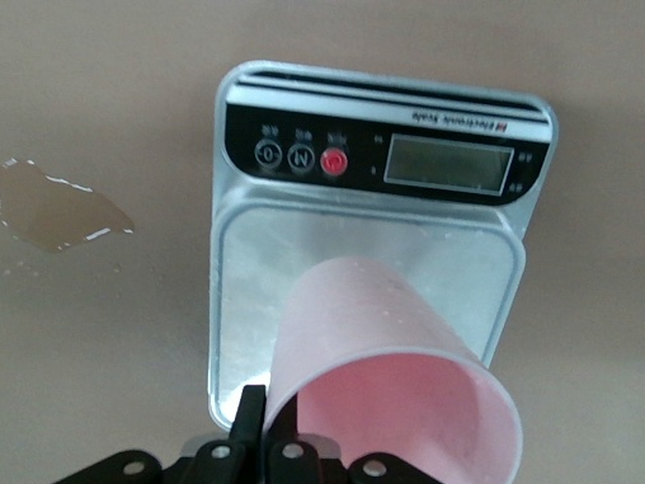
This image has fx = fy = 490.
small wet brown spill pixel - column 55, row 203
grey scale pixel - column 257, row 250
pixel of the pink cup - column 398, row 389
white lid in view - Nope
